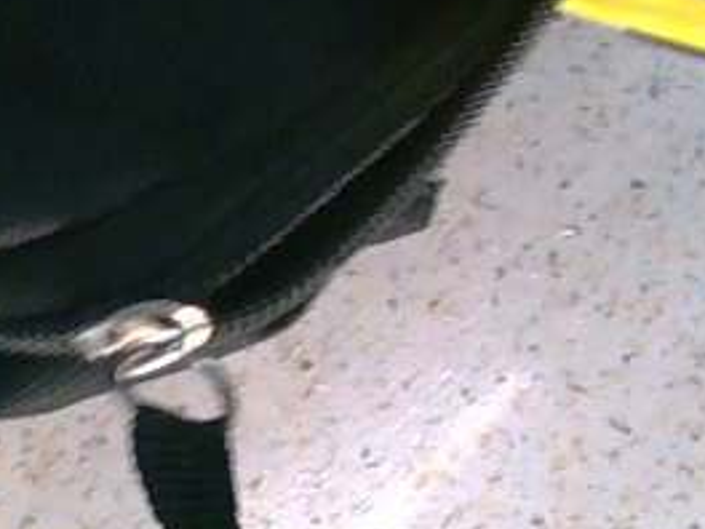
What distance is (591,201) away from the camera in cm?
23.0

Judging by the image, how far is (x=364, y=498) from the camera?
21.2 cm

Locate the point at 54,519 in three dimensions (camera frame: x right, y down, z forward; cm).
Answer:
(-5.6, 4.8, 18.9)

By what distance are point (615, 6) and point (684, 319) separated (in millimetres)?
137

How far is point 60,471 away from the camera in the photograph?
189 millimetres

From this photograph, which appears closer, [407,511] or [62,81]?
[62,81]

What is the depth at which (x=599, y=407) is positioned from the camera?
23.2 centimetres

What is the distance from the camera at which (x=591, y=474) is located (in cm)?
23.1

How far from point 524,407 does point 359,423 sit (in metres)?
0.038

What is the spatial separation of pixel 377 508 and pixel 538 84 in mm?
95

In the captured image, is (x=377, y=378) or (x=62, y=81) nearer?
(x=62, y=81)

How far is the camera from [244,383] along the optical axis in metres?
0.202

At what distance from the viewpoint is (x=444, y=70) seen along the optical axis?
120mm

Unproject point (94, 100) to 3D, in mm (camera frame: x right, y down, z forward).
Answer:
(-28, -18, 109)

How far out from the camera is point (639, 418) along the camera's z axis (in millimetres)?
236

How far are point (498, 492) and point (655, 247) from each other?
6.4cm
